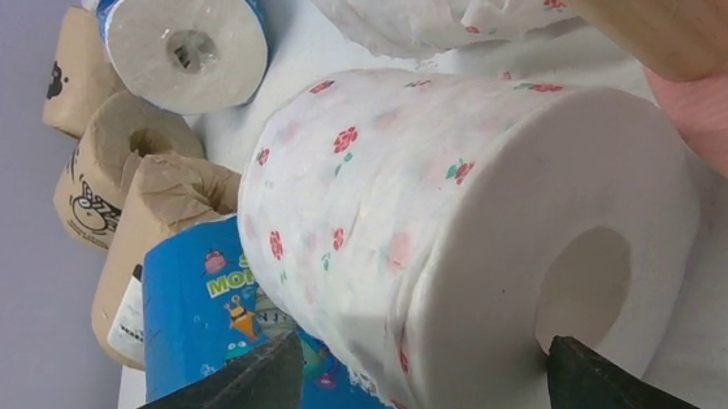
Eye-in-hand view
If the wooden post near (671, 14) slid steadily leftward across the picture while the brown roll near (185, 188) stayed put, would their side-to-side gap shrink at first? yes
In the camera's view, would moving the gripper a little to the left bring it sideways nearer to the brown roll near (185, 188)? yes
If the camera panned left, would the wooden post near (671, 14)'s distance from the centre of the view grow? yes
